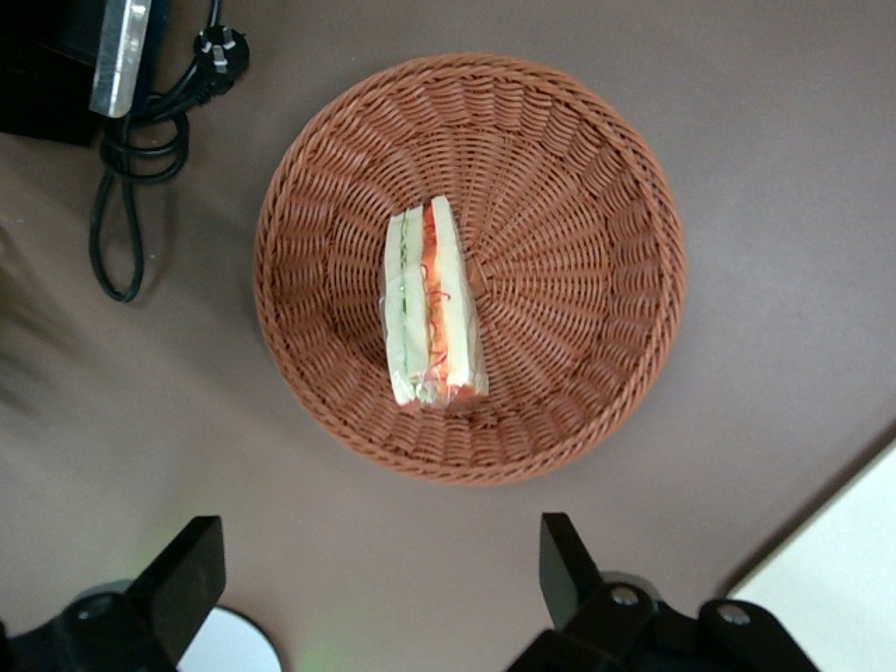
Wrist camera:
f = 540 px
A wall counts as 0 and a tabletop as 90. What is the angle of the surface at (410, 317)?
47 degrees

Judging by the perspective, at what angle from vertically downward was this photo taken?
14 degrees

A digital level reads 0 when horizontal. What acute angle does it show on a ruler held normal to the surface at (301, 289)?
30 degrees

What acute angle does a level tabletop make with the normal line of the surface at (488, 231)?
85 degrees

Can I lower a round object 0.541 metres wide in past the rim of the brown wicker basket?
no

